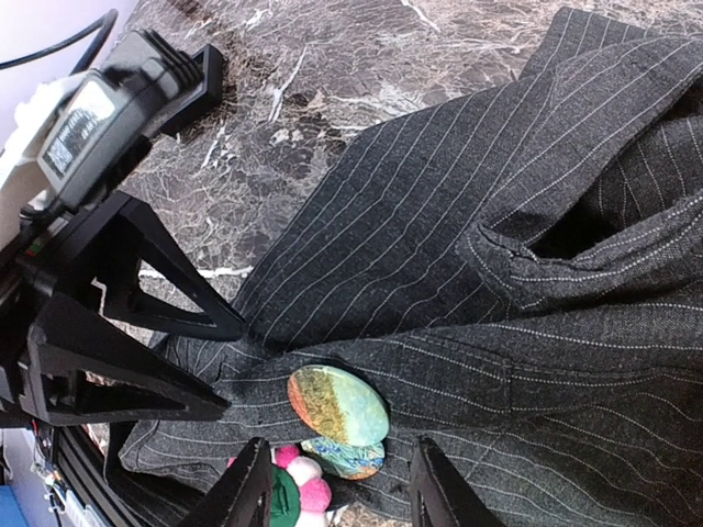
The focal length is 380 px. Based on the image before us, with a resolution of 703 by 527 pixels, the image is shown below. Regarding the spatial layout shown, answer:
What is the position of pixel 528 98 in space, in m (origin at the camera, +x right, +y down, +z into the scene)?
(0.094, -0.083, 0.161)

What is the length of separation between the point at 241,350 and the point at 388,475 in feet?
0.33

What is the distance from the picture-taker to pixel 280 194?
0.24 m

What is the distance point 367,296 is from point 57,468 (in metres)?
0.49

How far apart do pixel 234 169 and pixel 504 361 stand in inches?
9.28

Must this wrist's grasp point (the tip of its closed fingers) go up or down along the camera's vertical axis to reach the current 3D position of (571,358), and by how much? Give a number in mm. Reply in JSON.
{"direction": "up", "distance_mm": 27}

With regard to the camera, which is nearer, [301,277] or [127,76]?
[127,76]

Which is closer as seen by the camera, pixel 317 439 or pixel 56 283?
pixel 56 283

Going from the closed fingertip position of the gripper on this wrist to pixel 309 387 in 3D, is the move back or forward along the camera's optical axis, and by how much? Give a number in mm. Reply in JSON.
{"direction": "forward", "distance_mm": 46}

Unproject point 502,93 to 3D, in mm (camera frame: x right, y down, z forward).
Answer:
(83, -88, 168)

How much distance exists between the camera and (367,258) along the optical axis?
7.15 inches

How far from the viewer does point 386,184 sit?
194 millimetres

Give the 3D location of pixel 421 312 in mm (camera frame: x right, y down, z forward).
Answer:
(33, 20, 153)

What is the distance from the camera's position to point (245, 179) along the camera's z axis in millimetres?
262

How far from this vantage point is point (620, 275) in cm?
7.5

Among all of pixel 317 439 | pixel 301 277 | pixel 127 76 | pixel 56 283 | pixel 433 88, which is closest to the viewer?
pixel 127 76

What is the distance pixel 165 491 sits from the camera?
0.666ft

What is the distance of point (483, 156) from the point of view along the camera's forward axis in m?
0.17

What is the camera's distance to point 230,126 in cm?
28.3

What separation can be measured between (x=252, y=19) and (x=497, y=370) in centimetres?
36.7

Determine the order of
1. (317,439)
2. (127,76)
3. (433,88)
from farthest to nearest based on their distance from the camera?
(433,88), (317,439), (127,76)

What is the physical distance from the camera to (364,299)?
166mm

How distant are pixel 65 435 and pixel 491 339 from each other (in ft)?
1.59

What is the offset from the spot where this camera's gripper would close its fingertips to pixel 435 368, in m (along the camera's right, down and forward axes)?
(0.029, -0.020, 0.018)

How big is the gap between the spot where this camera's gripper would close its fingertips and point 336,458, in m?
0.09

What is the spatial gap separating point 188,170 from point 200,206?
0.04m

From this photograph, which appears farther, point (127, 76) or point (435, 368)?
point (435, 368)
